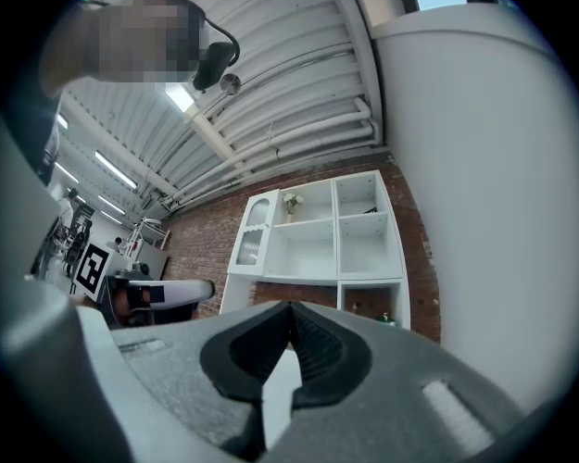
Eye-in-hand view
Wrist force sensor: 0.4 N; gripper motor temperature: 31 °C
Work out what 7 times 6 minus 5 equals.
37
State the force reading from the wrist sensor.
0.4 N
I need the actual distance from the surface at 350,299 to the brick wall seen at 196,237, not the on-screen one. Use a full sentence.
Taking depth into account, the surface at 350,299 and the brick wall seen at 196,237 are 2.26 meters apart.
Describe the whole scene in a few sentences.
A wrist camera looks past a dark gripper toward a white shelving unit with open compartments, standing against a reddish-brown brick wall. Pale ribbed panels and pipes run along one side, and a large smooth white surface fills the right. On the left are bright strip lights, cluttered equipment and a black-and-white square marker.
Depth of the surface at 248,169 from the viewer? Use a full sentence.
Along the camera's viewing axis, the surface at 248,169 is 1.72 meters out.
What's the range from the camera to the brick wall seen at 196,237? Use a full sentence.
The camera's distance to the brick wall seen at 196,237 comes out to 2.02 meters.
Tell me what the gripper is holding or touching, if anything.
Nothing that can be seen
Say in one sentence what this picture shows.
It shows a fisheye view from a gripper facing a mostly empty white shelving unit in an industrial-looking room.
